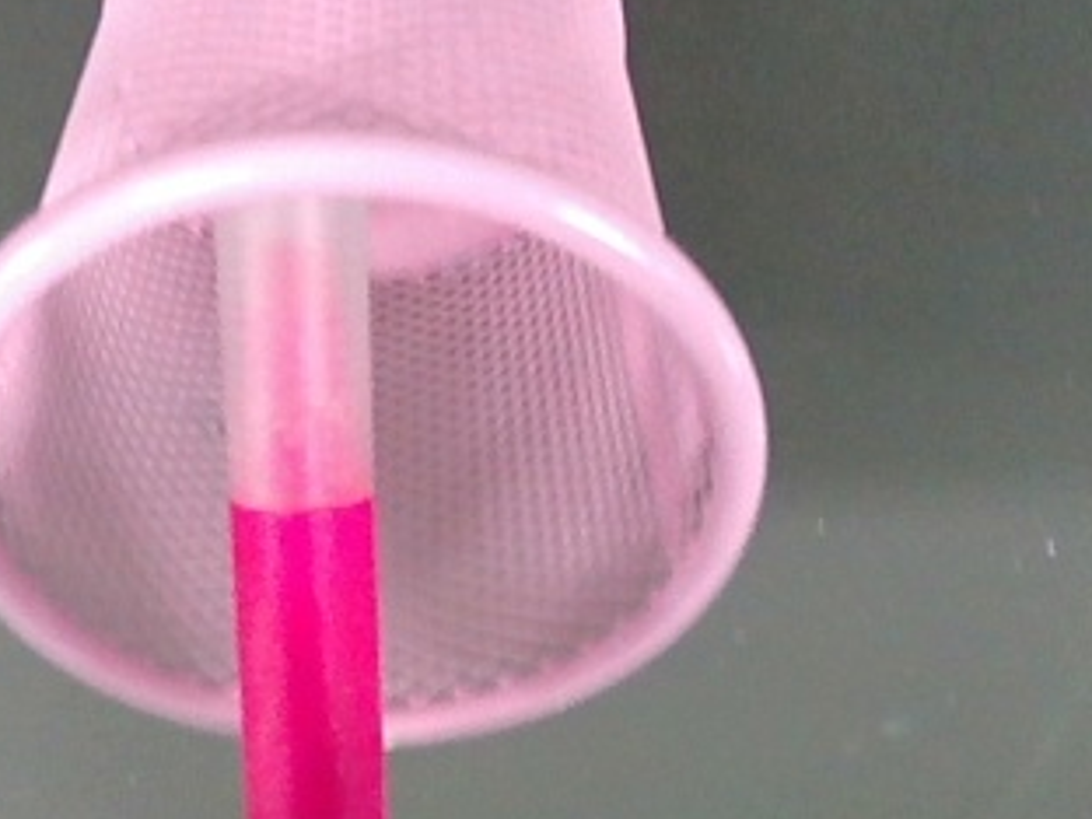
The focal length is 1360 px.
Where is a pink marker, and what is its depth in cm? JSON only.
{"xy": [295, 253], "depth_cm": 13.2}
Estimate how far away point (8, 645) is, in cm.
32.1
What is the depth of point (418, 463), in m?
0.20
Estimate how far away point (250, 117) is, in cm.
13.3
